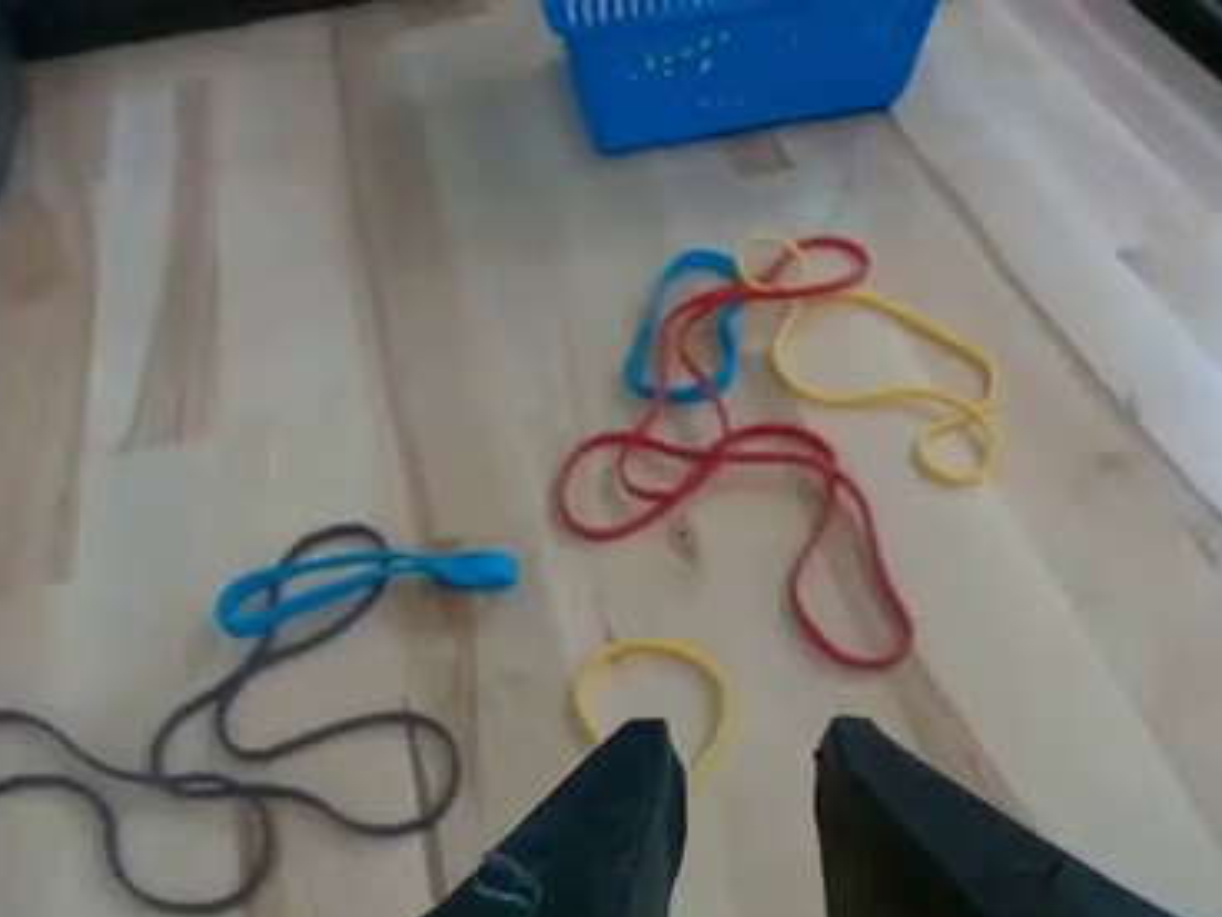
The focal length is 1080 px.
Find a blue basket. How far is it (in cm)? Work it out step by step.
Pixel: (689, 68)
Endpoints: (572, 76), (908, 76)
Size in the image = 908 − 572 = 336 px
Real size ≈ 13.2 cm
Distance = focal length × real size / size in the image = 1080 × 13.2 / 336 = 42.4 cm
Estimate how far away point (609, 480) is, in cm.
32.1
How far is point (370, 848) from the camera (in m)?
0.254
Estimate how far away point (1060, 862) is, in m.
0.075
